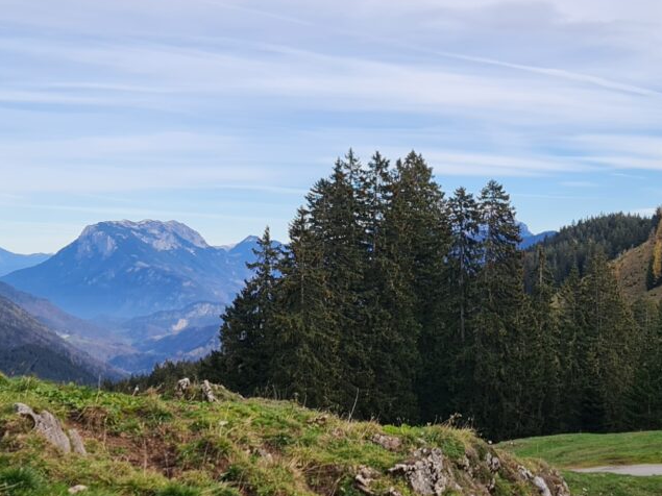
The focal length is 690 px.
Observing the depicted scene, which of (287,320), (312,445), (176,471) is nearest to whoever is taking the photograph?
(176,471)

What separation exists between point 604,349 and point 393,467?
55.7 metres

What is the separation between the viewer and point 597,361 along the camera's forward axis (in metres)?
62.9

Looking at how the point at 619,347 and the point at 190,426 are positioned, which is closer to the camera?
the point at 190,426

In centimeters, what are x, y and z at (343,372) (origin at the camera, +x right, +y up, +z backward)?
(89, -848, -4698)

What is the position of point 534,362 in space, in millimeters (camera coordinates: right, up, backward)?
(15695, -8827, -52404)

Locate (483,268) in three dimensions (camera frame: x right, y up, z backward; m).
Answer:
(11.61, -1.57, -52.03)

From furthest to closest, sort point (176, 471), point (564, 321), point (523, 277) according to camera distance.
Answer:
1. point (564, 321)
2. point (523, 277)
3. point (176, 471)

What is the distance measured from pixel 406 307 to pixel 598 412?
80.1 ft

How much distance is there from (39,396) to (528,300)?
4532 cm

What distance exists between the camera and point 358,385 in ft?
157

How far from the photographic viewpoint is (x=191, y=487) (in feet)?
32.2

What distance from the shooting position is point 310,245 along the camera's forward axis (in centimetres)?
4710

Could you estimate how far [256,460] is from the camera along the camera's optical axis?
12.3 m

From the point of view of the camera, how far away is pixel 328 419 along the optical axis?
52.9 ft

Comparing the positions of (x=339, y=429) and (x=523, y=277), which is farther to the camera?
(x=523, y=277)

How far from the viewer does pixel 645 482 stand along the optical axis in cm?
2524

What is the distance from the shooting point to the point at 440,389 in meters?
53.4

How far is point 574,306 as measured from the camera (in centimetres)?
6826

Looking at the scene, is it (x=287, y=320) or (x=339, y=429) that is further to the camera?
(x=287, y=320)

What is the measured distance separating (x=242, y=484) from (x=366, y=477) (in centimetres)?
282

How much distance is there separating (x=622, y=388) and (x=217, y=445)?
2325 inches

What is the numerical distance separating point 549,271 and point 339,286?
25.1m
